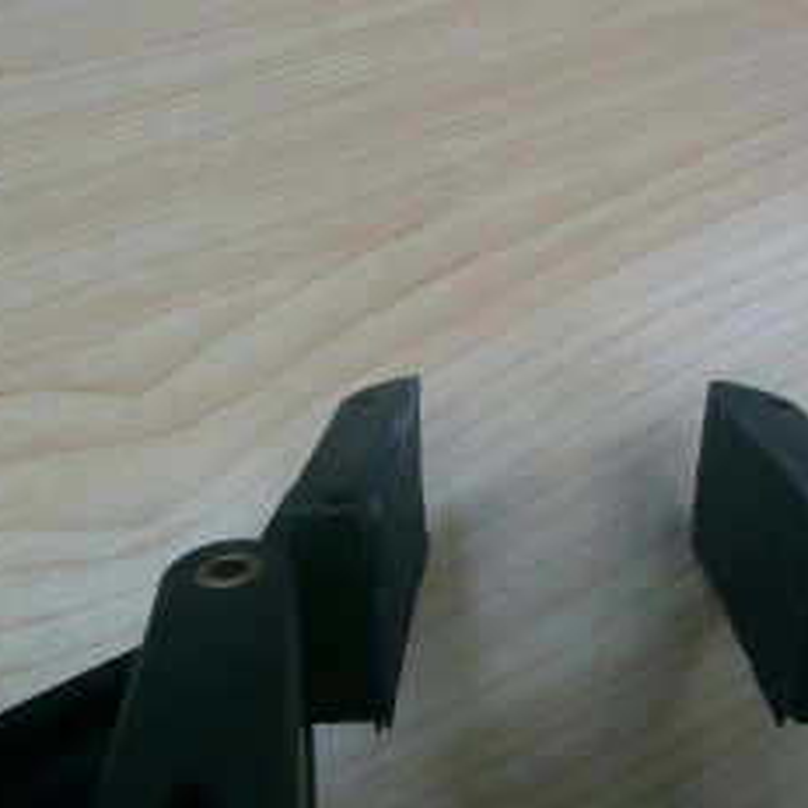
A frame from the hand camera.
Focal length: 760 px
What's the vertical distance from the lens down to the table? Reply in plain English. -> The camera is at 10.5 centimetres.
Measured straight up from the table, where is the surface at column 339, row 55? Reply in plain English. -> It's 0.0 centimetres up.
